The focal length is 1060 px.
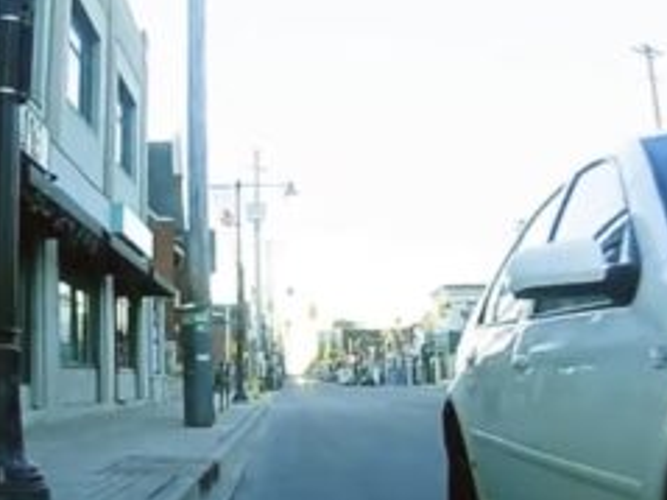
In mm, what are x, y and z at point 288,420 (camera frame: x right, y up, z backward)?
(-954, -3488, -21691)

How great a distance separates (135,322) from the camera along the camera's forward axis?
29.8 meters

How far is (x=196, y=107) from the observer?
60.7 feet

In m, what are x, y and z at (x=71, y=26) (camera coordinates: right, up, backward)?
(-4.86, 4.11, -19.21)

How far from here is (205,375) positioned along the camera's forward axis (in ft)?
54.6

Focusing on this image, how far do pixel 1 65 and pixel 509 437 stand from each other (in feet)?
11.7

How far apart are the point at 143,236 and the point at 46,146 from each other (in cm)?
1009

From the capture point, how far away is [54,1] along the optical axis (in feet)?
57.3

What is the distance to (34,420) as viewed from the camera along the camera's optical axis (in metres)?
16.2

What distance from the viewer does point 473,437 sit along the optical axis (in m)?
4.62

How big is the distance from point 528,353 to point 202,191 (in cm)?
1431

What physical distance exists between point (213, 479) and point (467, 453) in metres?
4.90

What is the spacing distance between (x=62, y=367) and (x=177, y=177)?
3145 centimetres

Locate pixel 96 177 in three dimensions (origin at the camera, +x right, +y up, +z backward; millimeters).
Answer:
(-4760, 1445, -20846)

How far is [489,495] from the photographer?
4.37 metres

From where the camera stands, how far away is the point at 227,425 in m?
17.3

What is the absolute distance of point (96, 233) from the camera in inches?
686

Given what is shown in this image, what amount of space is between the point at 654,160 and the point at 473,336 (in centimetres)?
186
